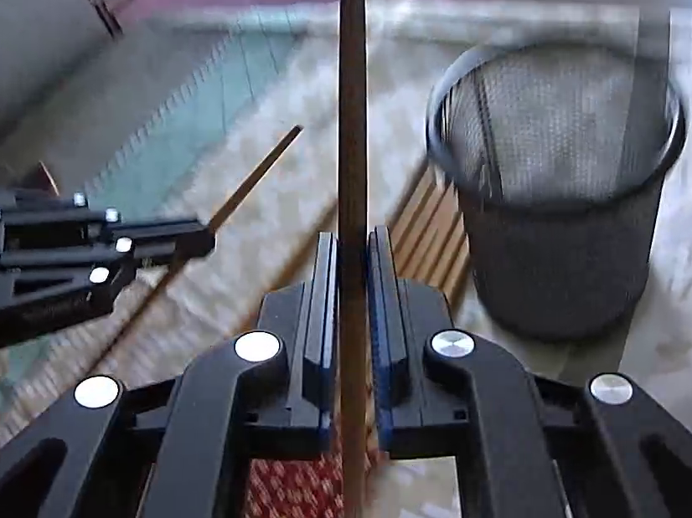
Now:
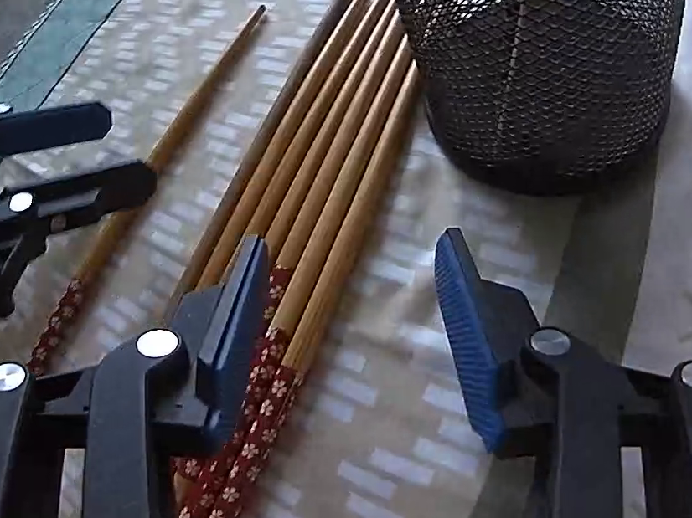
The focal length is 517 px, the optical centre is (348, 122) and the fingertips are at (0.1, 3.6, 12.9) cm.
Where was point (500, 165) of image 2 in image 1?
[522, 320]
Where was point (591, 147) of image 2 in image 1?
[583, 311]
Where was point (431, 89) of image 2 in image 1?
[478, 263]
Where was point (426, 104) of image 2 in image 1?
[474, 274]
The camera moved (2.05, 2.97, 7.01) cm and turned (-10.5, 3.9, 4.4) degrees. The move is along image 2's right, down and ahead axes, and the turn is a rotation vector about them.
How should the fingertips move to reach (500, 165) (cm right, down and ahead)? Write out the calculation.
Match in image 1: (522, 320)
Lens distortion: too large to triangulate
Estimated depth: about 13.7 cm
Right of the camera: about 4.2 cm
Down from the camera: about 1.2 cm
From the fingertips = (right, down, depth) - fingertips = (4.2, 1.2, 13.7) - (0.1, 3.6, 12.9) = (4.1, -2.4, 0.8) cm
If I closed now, would that point be between the fingertips? no
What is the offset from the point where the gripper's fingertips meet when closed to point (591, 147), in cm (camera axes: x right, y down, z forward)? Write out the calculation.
Match in image 1: (583, 311)
Lens distortion: too large to triangulate
Estimated depth: about 12.2 cm
Right of the camera: about 6.2 cm
Down from the camera: about 0.7 cm
From the fingertips = (right, down, depth) - fingertips = (6.2, 0.7, 12.2) - (0.1, 3.6, 12.9) = (6.1, -2.9, -0.7) cm
If I closed now, would that point be between the fingertips? no
